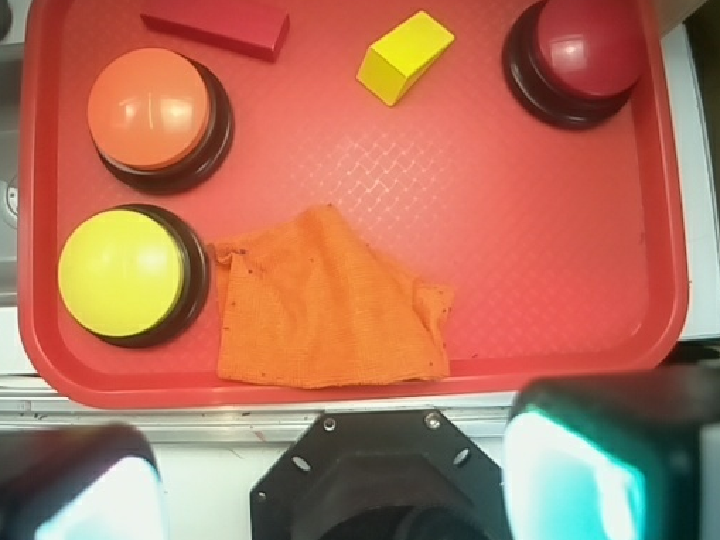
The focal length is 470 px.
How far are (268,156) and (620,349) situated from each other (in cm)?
25.6

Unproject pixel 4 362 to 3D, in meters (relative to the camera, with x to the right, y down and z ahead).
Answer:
(-0.227, 0.059, 0.276)

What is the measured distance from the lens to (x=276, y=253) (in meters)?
0.280

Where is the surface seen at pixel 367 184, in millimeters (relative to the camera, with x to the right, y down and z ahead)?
(5, -54, 297)

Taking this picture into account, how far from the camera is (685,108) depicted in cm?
32.8

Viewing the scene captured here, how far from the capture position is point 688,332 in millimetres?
315

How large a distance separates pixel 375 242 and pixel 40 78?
0.240 m

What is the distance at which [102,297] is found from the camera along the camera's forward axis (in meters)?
0.243

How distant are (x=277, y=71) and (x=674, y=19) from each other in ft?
0.865

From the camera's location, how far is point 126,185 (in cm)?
28.7

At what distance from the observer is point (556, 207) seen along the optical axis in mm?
305

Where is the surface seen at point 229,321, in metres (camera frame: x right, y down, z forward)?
(-0.077, 0.030, 0.272)

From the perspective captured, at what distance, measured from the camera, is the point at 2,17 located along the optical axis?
288 millimetres

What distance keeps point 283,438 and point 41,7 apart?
0.320m

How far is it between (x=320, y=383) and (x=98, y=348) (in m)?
0.141

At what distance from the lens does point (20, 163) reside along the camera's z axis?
27.2 centimetres

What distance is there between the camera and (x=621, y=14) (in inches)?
11.46

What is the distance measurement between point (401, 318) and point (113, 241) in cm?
16.5
